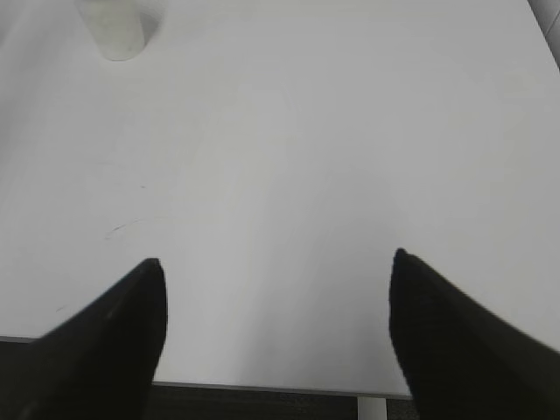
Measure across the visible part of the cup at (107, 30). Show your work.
Real size ~ 5.9 cm
Endpoints: (88, 30), (143, 30)
Size in the image = 143 - 88 = 55 px
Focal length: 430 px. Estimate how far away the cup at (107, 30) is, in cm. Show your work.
Depth = focal length * real size / size in the image = 430 * 5.9 / 55 = 46.1 cm
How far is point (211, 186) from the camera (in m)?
0.40
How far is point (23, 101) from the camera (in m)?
0.46
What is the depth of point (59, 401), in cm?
6.4
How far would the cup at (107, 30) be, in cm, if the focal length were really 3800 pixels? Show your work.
Depth = focal length * real size / size in the image = 3800 * 5.9 / 55 = 407.6 cm
